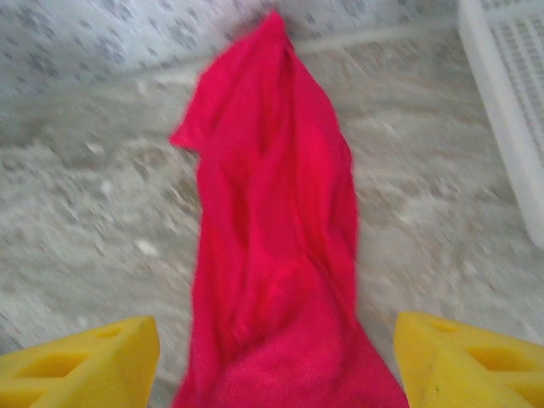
Input: Does the surface at x=361, y=82 appear deeper in the image than the cloth seen at x=272, y=255?
Output: Yes
Input: How far from the camera would you say the surface at x=416, y=93 is?
Output: Around 38.8 centimetres
Input: Which one is less deep in the scene, the surface at x=80, y=270 or the surface at x=74, y=94?
Output: The surface at x=80, y=270
Input: How far into the scene is the surface at x=512, y=31, counting from the camera?
Output: Around 37.9 centimetres
Input: Depth of the surface at x=96, y=350 from the viewer?
Output: Around 7.1 centimetres
Input: Depth of the surface at x=305, y=226 from the viewer?
Output: Around 32.3 centimetres
